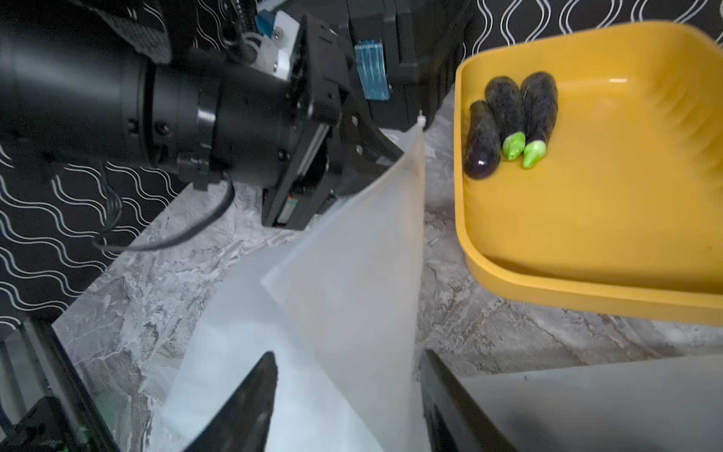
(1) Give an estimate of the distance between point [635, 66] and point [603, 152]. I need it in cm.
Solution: roughly 12.9 cm
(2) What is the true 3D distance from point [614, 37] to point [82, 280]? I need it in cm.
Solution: roughly 91.8 cm
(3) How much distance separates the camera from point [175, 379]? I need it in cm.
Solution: roughly 28.9 cm
